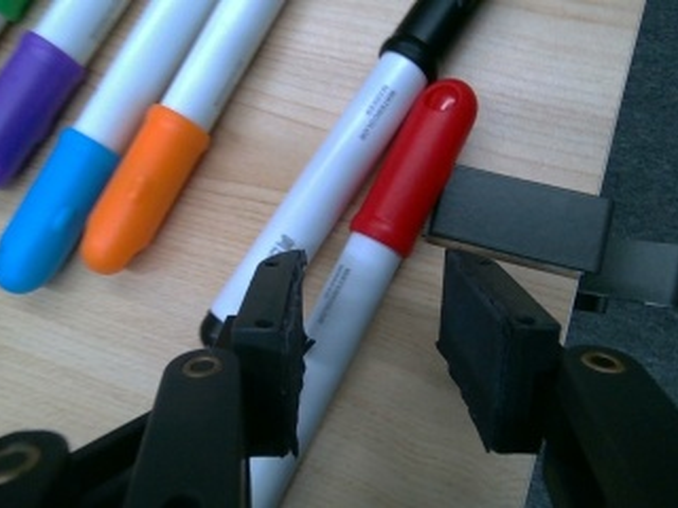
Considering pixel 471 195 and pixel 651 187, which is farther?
pixel 651 187

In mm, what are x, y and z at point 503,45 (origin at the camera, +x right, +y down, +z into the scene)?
(47, -60, 132)

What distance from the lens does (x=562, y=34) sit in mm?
130

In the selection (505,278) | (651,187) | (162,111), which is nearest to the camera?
(505,278)

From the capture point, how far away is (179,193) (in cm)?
13.4

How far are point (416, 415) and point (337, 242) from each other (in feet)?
0.17

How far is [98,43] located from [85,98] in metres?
0.02

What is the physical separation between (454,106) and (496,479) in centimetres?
9.6

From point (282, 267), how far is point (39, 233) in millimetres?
79

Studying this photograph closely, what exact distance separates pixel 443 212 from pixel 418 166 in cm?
1.5

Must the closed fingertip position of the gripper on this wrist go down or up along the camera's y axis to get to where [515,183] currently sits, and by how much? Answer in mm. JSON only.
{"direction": "up", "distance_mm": 27}

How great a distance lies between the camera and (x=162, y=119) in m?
0.12

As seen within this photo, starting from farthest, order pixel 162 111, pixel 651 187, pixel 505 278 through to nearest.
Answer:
pixel 651 187 → pixel 162 111 → pixel 505 278

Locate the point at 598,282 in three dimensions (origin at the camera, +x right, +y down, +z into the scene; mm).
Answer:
(69, 8, 123)

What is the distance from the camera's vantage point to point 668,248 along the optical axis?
12.2 cm

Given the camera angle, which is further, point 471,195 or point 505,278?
point 471,195

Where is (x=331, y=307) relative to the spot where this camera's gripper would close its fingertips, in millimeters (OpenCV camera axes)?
(-9, 5, 5)

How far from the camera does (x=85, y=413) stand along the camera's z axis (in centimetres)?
12.9

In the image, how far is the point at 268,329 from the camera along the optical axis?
0.07 m

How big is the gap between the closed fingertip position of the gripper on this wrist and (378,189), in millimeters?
26

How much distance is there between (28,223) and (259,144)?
6.6 cm

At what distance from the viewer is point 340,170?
0.394ft

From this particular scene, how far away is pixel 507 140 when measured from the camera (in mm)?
128

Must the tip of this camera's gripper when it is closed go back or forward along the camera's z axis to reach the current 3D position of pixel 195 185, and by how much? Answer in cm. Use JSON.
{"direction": "forward", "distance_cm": 2.2}

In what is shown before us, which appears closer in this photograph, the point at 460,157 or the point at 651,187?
the point at 460,157

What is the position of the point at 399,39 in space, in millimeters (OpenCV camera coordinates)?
(16, -57, 123)

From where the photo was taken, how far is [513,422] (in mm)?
73
